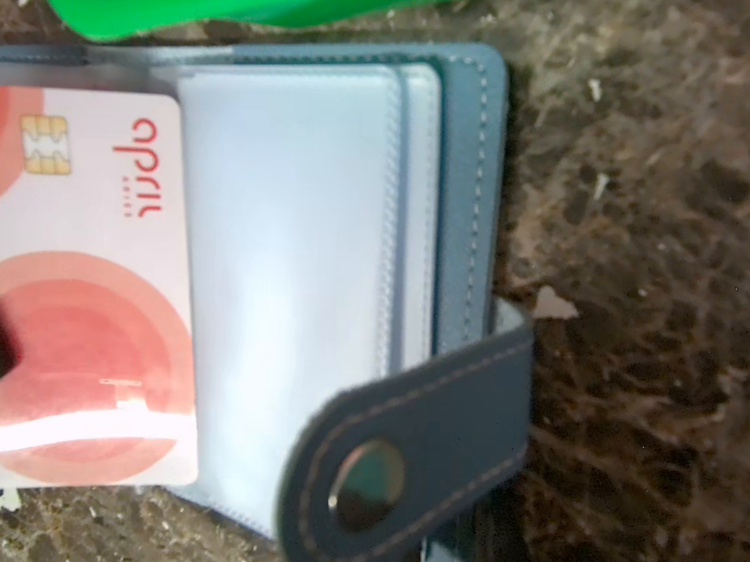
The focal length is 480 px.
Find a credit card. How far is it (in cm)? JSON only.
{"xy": [62, 238], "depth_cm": 10.1}
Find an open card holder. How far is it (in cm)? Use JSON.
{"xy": [299, 238], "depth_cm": 9.5}
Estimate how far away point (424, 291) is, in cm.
8.9
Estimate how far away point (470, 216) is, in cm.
8.6
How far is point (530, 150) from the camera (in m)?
0.09
